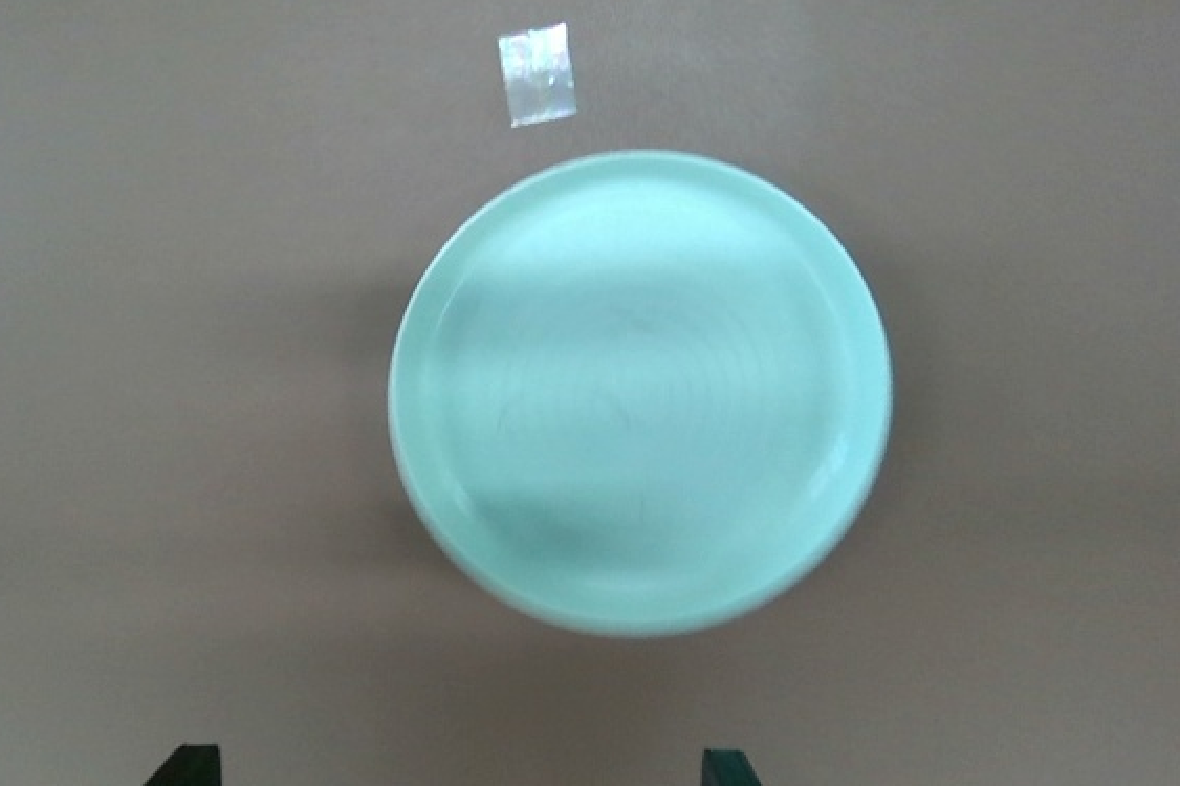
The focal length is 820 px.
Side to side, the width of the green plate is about 182mm.
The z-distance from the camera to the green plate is 300mm.
